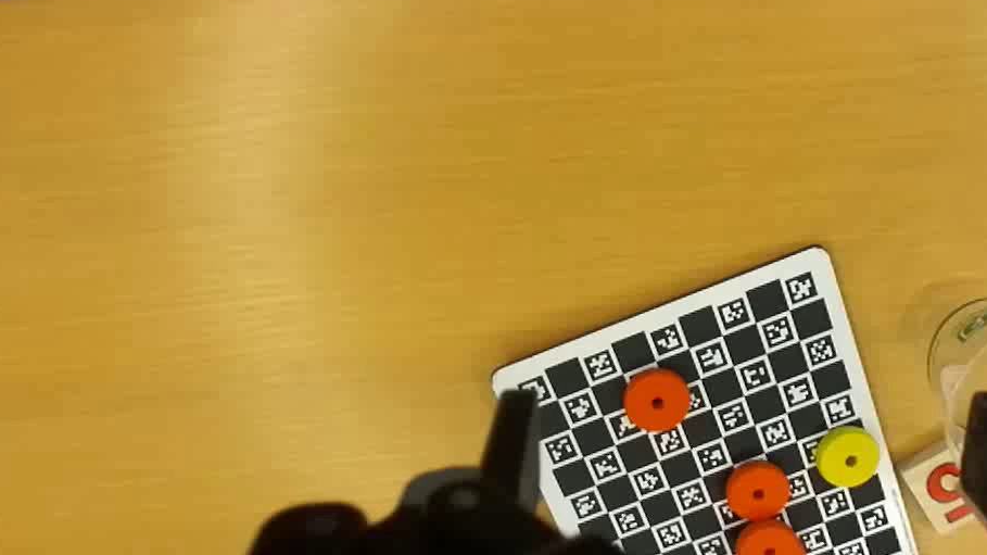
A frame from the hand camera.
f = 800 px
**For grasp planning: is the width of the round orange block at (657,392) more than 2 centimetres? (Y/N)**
Y.

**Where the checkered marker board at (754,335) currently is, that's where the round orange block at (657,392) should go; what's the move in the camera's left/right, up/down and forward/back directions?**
Right: 5.4 centimetres; up: 3.3 centimetres; back: 0.1 centimetres.

